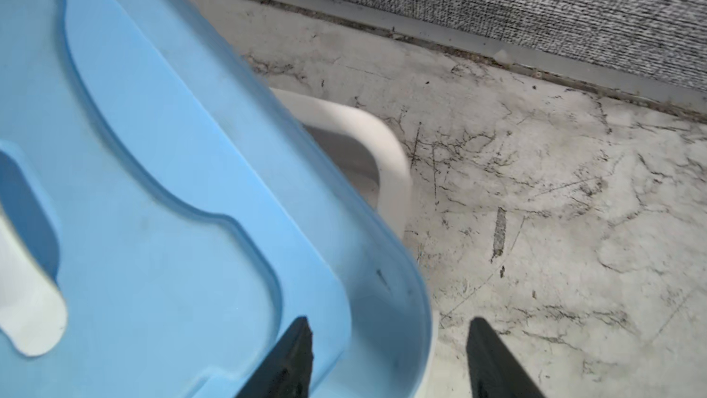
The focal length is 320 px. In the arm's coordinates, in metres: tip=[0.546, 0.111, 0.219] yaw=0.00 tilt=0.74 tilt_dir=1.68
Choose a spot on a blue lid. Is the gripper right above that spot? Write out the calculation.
Blue lid: pixel (185, 267)
Going straight down, the gripper lands at: (409, 277)
Offset right in the picture ≈ -0.082 m
Offset up in the picture ≈ 0.017 m
Picture right, in the arm's axes = (cos(yaw), sin(yaw)) = (cos(0.00), sin(0.00)) = (1.000, 0.000)
Picture up, in the arm's axes = (-sin(yaw), cos(yaw)) = (0.000, 1.000)
Move = offset right · picture right + offset up · picture up = -0.082 · (1.000, 0.000) + 0.017 · (0.000, 1.000) = (-0.082, 0.017) m
Goal = tip + move = (0.546, 0.111) + (-0.082, 0.017) = (0.464, 0.128) m
Length of the move = √((-0.082)² + 0.017²) = 0.084 m
Lined up (within 0.02 m)? 0.084 ≥ 0.02, so no
